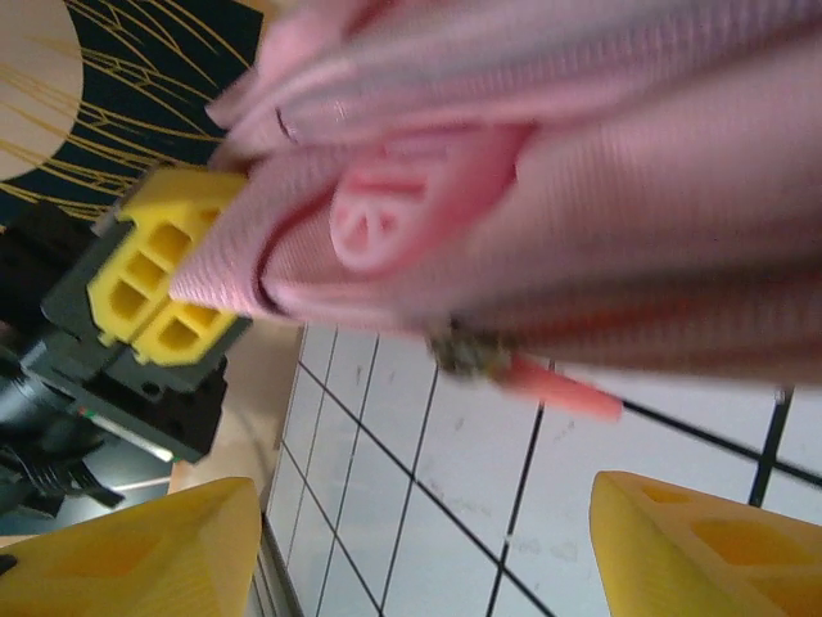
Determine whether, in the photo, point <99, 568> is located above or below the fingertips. below
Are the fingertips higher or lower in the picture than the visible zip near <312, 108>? lower
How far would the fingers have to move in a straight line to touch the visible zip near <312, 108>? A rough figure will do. 9 centimeters
